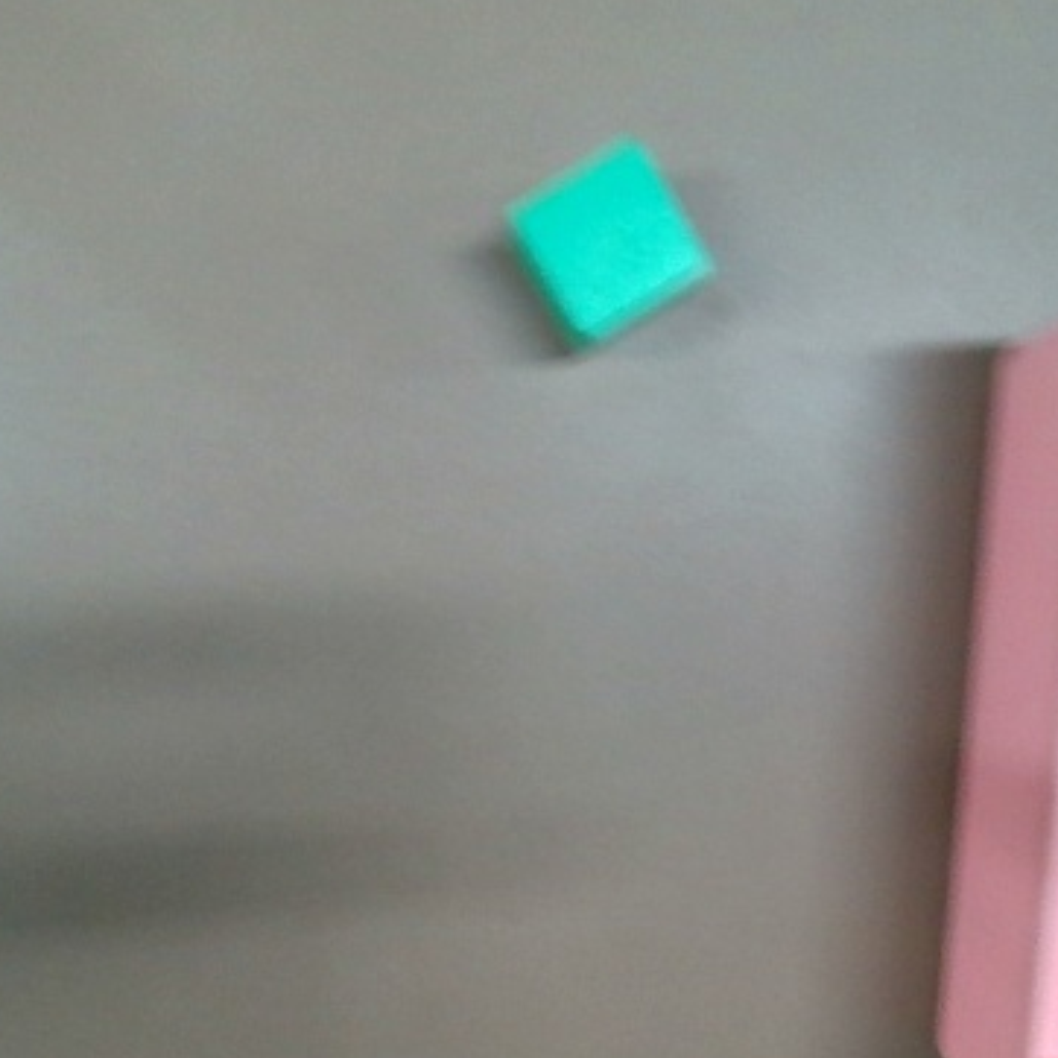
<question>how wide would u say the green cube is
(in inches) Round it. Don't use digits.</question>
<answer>two inches</answer>
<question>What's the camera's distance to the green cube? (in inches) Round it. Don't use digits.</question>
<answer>fifteen inches</answer>
